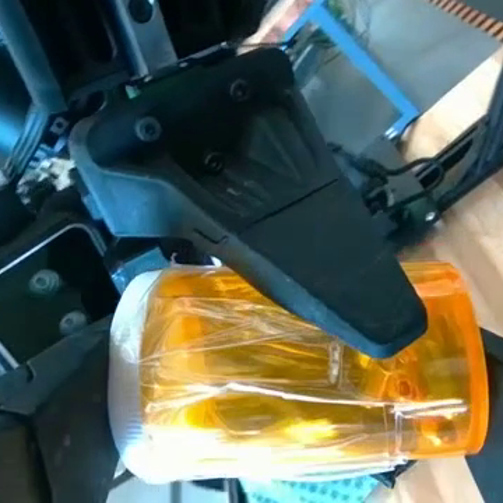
<question>fingers to the amber bottle seen at column 305, row 366 how far</question>
<answer>2.3 centimeters.</answer>
